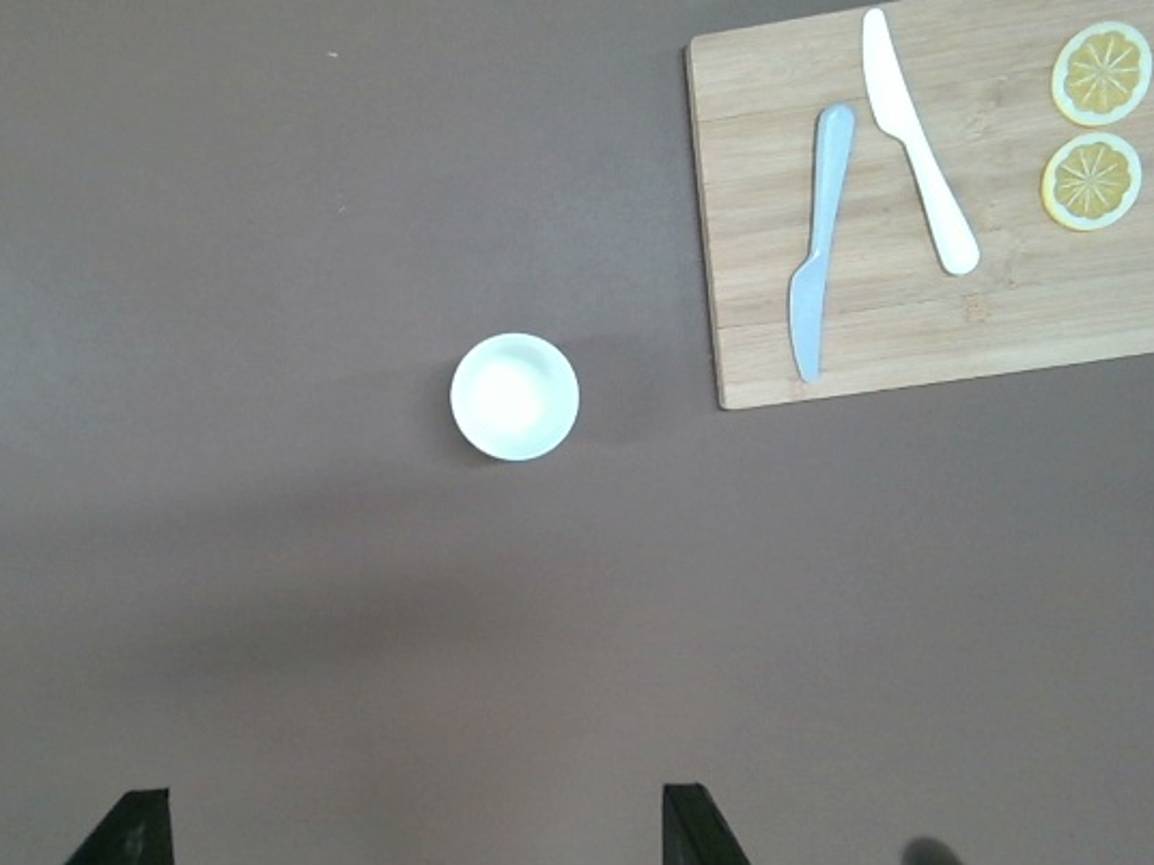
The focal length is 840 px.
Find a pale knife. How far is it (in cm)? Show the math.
Position in the image: (894, 115)
Opposite edges: (864, 28), (963, 273)
Apparent span = √((963 - 864)² + (273 - 28)²) = 264 px
Actual span ≈ 16.9 cm
Distance = focal length · actual span / apparent span = 840 · 16.9 / 264 = 53.8 cm
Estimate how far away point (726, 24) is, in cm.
53.3
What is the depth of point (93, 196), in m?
0.570
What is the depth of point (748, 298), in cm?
55.3
